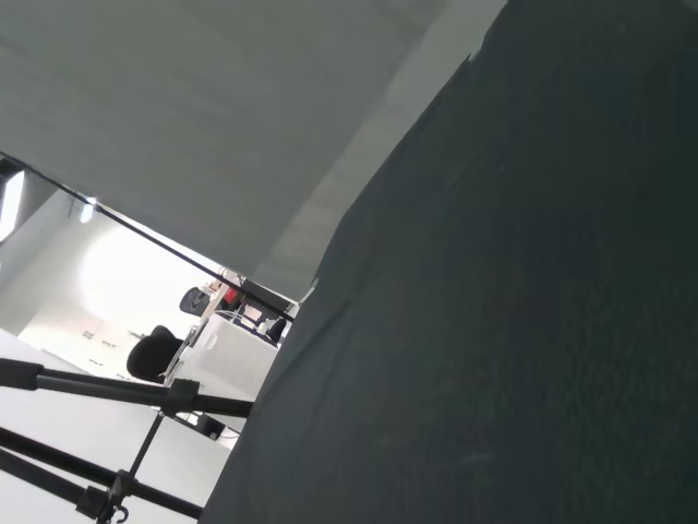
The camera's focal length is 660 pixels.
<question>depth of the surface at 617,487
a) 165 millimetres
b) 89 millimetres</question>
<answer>a</answer>
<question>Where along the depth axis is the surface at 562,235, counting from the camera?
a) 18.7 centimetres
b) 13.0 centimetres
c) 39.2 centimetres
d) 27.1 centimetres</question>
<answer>d</answer>
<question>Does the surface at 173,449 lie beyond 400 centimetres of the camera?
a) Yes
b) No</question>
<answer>b</answer>
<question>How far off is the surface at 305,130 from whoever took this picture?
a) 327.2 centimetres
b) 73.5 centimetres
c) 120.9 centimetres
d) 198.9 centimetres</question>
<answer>d</answer>
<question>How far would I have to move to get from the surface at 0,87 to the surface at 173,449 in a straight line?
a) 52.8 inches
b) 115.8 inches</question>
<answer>a</answer>
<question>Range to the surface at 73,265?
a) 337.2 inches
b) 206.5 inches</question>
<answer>a</answer>
